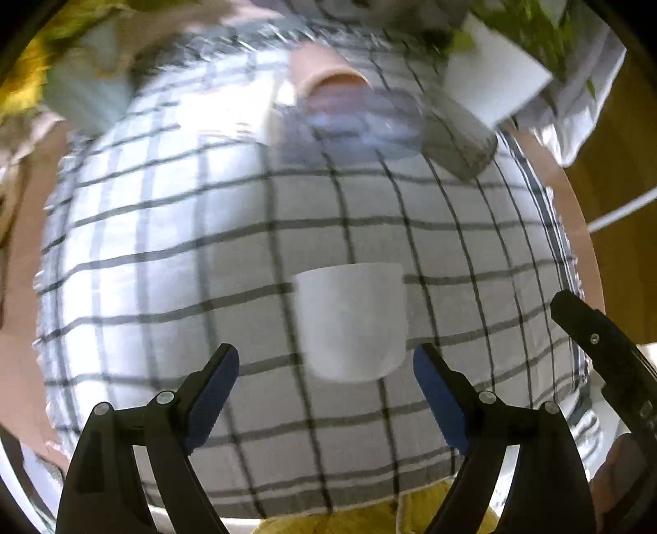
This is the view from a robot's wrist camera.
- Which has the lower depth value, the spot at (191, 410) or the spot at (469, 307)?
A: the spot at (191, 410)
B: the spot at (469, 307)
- A
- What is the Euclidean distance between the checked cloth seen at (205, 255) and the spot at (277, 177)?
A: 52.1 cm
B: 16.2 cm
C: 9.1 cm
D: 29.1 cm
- C
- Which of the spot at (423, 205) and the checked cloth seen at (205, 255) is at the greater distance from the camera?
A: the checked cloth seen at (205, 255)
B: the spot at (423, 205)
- B
